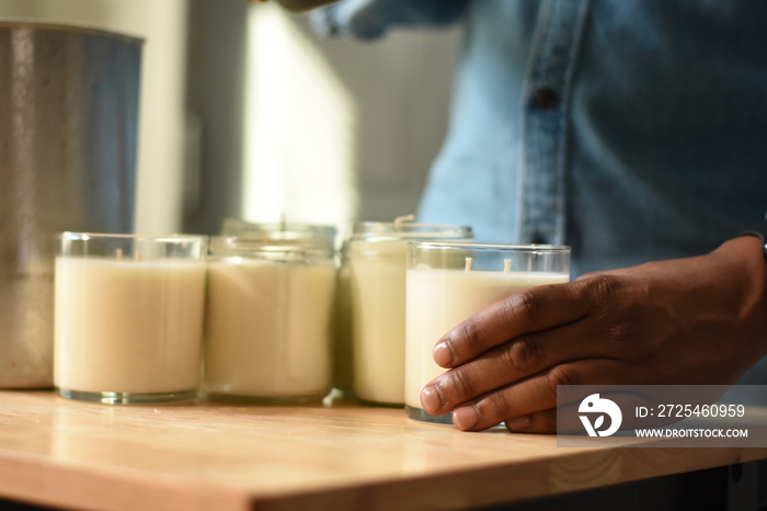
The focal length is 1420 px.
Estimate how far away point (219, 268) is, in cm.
76.6
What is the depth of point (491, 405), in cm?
67.1
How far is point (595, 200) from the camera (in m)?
0.951
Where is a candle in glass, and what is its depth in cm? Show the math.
Pixel: (382, 303)
Endpoints: (369, 401), (398, 219)
Span in pixels = √((398 - 369)² + (401 - 219)²) = 184 px
Actual span ≈ 10.0 cm
Distance = focal length · actual span / span in pixels = 1420 · 10.0 / 184 = 77.2 cm
